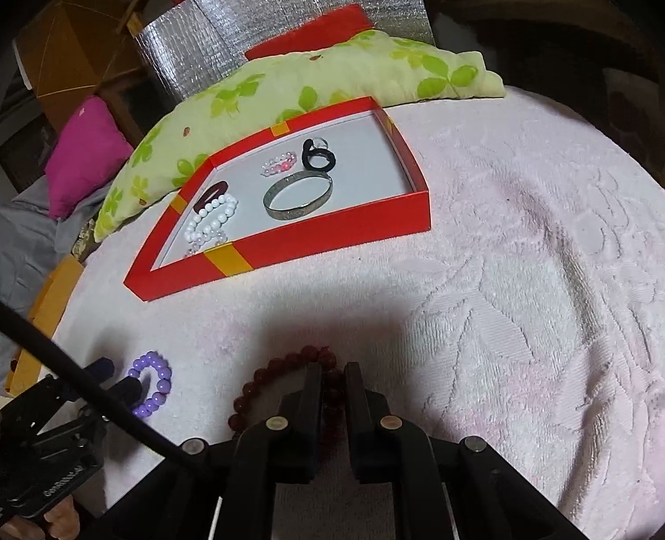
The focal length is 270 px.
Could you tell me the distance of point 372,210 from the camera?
154 mm

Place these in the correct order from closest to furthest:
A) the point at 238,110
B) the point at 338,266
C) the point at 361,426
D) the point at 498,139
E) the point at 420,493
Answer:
the point at 420,493
the point at 361,426
the point at 338,266
the point at 498,139
the point at 238,110

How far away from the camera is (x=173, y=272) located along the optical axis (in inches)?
7.49

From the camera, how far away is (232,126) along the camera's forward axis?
1.244ft

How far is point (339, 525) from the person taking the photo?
76 mm

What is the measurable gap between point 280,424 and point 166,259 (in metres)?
0.251

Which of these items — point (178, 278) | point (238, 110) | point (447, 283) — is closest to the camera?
point (447, 283)

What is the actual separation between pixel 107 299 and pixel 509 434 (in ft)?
1.395

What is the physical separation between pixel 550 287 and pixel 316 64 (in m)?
0.424

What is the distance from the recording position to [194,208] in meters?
0.299

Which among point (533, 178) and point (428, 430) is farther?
point (533, 178)

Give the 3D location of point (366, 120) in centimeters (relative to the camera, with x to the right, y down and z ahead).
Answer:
(4.5, -19.9, 32.1)

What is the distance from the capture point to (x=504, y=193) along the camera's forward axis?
0.574ft

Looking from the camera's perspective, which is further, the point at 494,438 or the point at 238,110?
the point at 238,110

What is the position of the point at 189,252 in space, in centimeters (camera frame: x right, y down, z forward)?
(-13.4, -1.9, 23.4)

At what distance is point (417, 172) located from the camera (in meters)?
0.166

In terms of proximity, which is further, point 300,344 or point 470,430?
point 300,344

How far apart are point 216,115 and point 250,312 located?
39.3 cm

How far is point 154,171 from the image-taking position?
0.414 meters

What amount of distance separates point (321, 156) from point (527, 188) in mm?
202

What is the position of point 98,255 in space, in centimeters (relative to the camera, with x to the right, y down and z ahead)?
(-51.4, -5.1, 43.8)

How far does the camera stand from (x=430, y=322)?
0.126 metres

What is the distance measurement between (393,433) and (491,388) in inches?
2.29
